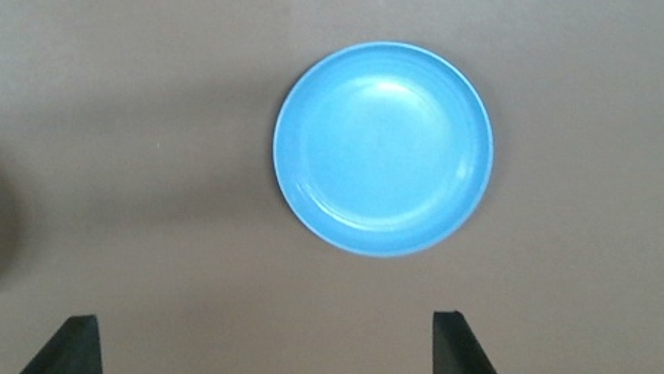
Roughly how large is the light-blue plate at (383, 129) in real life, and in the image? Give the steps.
True span ≈ 19.7 cm
Edge pixels: (273, 149), (492, 149)
Apparent span = 492 - 273 = 219 px
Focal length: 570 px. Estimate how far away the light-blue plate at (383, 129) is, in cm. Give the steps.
Distance from the camera = focal length · true span / apparent span = 570 · 19.7 / 219 = 51.3 cm
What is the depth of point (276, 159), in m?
0.518
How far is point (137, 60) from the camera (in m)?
0.539
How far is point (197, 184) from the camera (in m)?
0.552
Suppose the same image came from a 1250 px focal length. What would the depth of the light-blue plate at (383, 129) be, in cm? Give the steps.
Distance from the camera = focal length · true span / apparent span = 1250 · 19.7 / 219 = 112.4 cm
